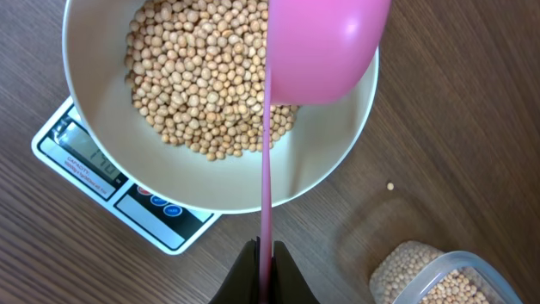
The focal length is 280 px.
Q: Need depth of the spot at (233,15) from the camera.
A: 18.5 cm
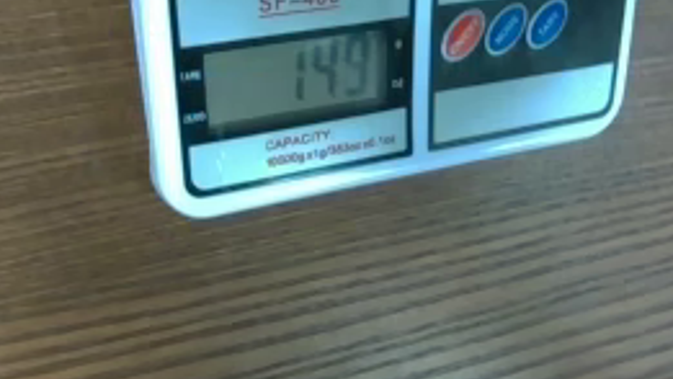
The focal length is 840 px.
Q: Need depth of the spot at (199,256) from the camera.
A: 23.2 cm
